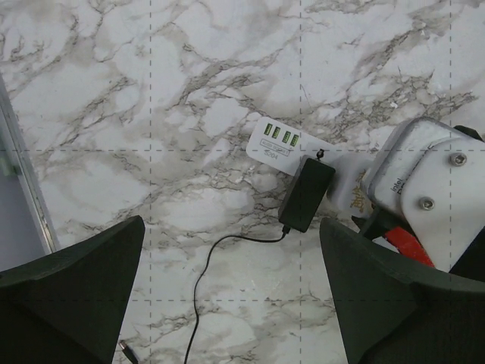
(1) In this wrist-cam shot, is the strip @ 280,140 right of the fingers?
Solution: yes
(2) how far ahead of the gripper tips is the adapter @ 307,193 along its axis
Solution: approx. 3.8 inches
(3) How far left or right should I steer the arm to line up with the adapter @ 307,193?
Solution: 2.6 inches to the right
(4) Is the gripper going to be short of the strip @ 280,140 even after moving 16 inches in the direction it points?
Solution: no
